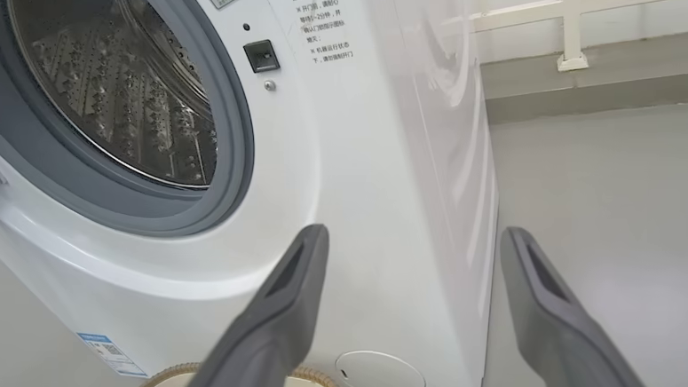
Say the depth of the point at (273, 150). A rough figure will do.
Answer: Along the camera's viewing axis, the point at (273, 150) is 0.37 metres out.
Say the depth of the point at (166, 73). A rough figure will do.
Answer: Along the camera's viewing axis, the point at (166, 73) is 0.65 metres out.
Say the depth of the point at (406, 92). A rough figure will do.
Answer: Along the camera's viewing axis, the point at (406, 92) is 0.30 metres out.
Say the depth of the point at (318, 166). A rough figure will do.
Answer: Along the camera's viewing axis, the point at (318, 166) is 0.34 metres out.
